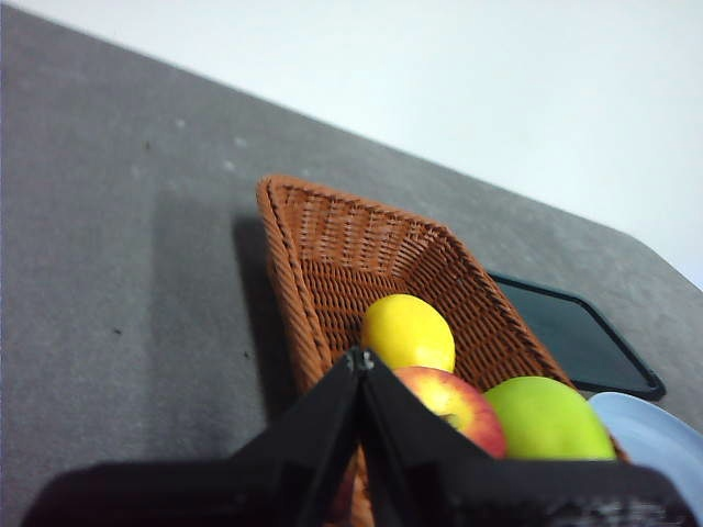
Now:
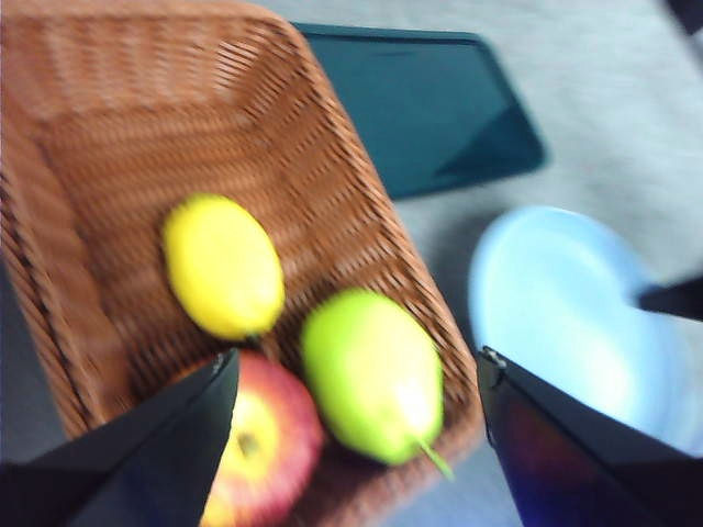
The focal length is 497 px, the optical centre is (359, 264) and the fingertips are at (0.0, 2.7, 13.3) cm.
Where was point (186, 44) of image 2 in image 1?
[383, 233]
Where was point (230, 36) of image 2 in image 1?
[412, 234]
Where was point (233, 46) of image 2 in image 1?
[412, 241]
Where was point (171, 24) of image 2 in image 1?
[378, 218]
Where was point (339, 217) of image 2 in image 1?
[487, 348]
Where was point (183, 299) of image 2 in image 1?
[379, 345]
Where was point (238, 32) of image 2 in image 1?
[418, 233]
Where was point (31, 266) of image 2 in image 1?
[300, 289]
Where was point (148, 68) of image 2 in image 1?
[357, 242]
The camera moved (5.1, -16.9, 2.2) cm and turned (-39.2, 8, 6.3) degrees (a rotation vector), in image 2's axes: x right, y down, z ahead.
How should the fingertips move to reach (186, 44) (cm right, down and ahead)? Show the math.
In image 1: (383, 233)
Lens distortion: small
Without the rotation = (383, 233) rotated by (39.2, -8, -6.3) degrees = (277, -196)
Shift in y = -196 - 44 = -240 px
Pixels from centre = -196 - 264 = -460 px
Depth = (focal length * move down - pixels from centre * move ahead) / shift = (497 * (-16.9) - (-460) * 2.2) / (-240) = (-8399.3 - (-1012)) / (-240) = -7387.3 / (-240) = 30.8 cm
Right of the camera = (x - centre x) * depth / focal length = (186 - 359) * 30.8 / 497 = -10.7 cm
Down from the camera = (y - centre y) * depth / focal length = (44 - 264) * 30.8 / 497 = -13.6 cm
From the fingertips = (right, down, depth) - fingertips = (-10.7, -13.6, 30.8) - (0.0, 2.7, 13.3) = (-10.7, -16.3, 17.5) cm
Between the fingers? no
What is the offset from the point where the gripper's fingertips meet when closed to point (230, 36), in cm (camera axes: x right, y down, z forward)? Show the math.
In image 1: (412, 234)
Lens distortion: small
Without the rotation = (412, 234) rotated by (39.2, -8, -6.3) degrees = (317, -196)
Shift in y = -196 - 36 = -232 px
Pixels from centre = -196 - 264 = -460 px
Depth = (focal length * move down - pixels from centre * move ahead) / shift = (497 * (-16.9) - (-460) * 2.2) / (-232) = (-8399.3 - (-1012)) / (-232) = -7387.3 / (-232) = 31.8 cm
Right of the camera = (x - centre x) * depth / focal length = (230 - 359) * 31.8 / 497 = -8.3 cm
Down from the camera = (y - centre y) * depth / focal length = (36 - 264) * 31.8 / 497 = -14.6 cm
From the fingertips = (right, down, depth) - fingertips = (-8.3, -14.6, 31.8) - (0.0, 2.7, 13.3) = (-8.3, -17.3, 18.5) cm
Between the fingers? no
